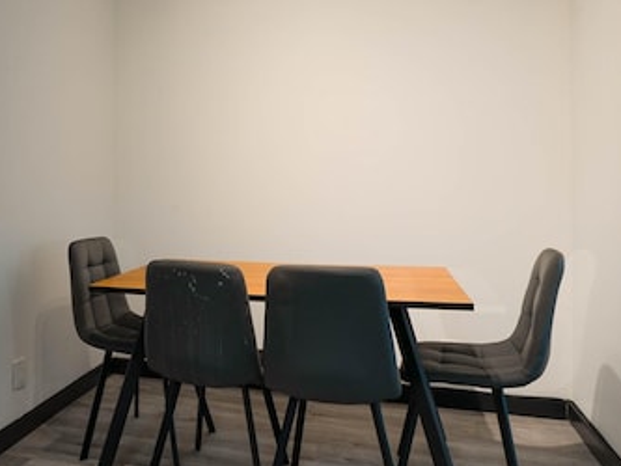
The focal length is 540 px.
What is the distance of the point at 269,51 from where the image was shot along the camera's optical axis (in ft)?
10.3

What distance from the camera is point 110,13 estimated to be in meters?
3.20

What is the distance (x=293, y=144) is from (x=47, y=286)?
5.13 feet

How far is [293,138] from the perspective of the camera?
3.15 metres

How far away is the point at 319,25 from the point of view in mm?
3101

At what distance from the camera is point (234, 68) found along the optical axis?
317 cm

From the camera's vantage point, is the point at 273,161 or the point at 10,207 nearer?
the point at 10,207

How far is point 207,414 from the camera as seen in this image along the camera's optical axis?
2.58 m

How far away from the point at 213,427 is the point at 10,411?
0.95 metres

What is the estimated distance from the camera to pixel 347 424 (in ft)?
9.19

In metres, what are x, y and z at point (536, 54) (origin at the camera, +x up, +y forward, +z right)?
(0.91, 3.00, 1.10)

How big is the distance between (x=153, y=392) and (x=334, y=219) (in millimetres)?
1439

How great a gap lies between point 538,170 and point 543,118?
0.87 ft

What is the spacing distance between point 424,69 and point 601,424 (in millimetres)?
1836

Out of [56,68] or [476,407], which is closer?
[56,68]

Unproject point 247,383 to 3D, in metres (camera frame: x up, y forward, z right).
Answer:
(-0.51, 1.87, -0.23)

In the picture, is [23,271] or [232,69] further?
[232,69]

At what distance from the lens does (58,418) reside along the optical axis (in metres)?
2.59

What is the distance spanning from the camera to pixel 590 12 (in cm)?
270

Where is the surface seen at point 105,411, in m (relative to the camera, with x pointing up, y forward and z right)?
(-0.94, 2.72, -1.08)

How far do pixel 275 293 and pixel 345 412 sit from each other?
4.72ft
